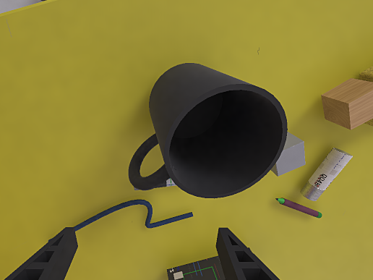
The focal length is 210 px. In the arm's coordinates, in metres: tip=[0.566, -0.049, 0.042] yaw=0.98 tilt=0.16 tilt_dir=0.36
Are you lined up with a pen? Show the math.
Pen: pixel (299, 207)
Spot straight below the gripper: (137, 146)
Offset right in the picture ≈ 0.223 m
Offset up in the picture ≈ -0.106 m
Picture right, in the arm's axes = (cos(yaw), sin(yaw)) = (cos(0.98), sin(0.98)) = (0.557, 0.830)
Picture up, in the arm's axes = (-sin(yaw), cos(yaw)) = (-0.830, 0.557)
Move = offset right × picture right + offset up × picture up = 0.223 × (0.557, 0.830) + (-0.106) × (-0.830, 0.557) = (0.212, 0.126) m
New position = tip + move = (0.566, -0.049) + (0.212, 0.126) = (0.778, 0.077) m
Distance to move = √(0.212² + 0.126²) = 0.247 m
Lined up (within 0.02 m)? 0.247 ≥ 0.02, so no
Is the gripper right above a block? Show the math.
Block: pixel (353, 102)
Spot straight below the gripper: (137, 146)
Offset right in the picture ≈ 0.201 m
Offset up in the picture ≈ 0.050 m
Picture right, in the arm's axes = (cos(yaw), sin(yaw)) = (cos(0.98), sin(0.98)) = (0.557, 0.830)
Picture up, in the arm's axes = (-sin(yaw), cos(yaw)) = (-0.830, 0.557)
Move = offset right × picture right + offset up × picture up = 0.201 × (0.557, 0.830) + 0.050 × (-0.830, 0.557) = (0.070, 0.195) m
New position = tip + move = (0.566, -0.049) + (0.070, 0.195) = (0.636, 0.146) m
Distance to move = √(0.070² + 0.195²) = 0.207 m
Lined up (within 0.02 m)? 0.207 ≥ 0.02, so no
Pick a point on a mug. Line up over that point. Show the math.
Mug: pixel (210, 132)
Spot straight below the gripper: (137, 146)
Offset right in the picture ≈ 0.073 m
Offset up in the picture ≈ 0.019 m
Picture right, in the arm's axes = (cos(yaw), sin(yaw)) = (cos(0.98), sin(0.98)) = (0.557, 0.830)
Picture up, in the arm's axes = (-sin(yaw), cos(yaw)) = (-0.830, 0.557)
Move = offset right × picture right + offset up × picture up = 0.073 × (0.557, 0.830) + 0.019 × (-0.830, 0.557) = (0.025, 0.071) m
New position = tip + move = (0.566, -0.049) + (0.025, 0.071) = (0.591, 0.022) m
Distance to move = √(0.025² + 0.071²) = 0.075 m
Lined up already (within 0.02 m)? 0.075 ≥ 0.02, so no
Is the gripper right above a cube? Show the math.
Cube: pixel (290, 156)
Spot straight below the gripper: (137, 146)
Offset right in the picture ≈ 0.156 m
Offset up in the picture ≈ -0.004 m
Picture right, in the arm's axes = (cos(yaw), sin(yaw)) = (cos(0.98), sin(0.98)) = (0.557, 0.830)
Picture up, in the arm's axes = (-sin(yaw), cos(yaw)) = (-0.830, 0.557)
Move = offset right × picture right + offset up × picture up = 0.156 × (0.557, 0.830) + (-0.004) × (-0.830, 0.557) = (0.090, 0.127) m
New position = tip + move = (0.566, -0.049) + (0.090, 0.127) = (0.656, 0.078) m
Distance to move = √(0.090² + 0.127²) = 0.156 m
Lined up (within 0.02 m)? 0.156 ≥ 0.02, so no
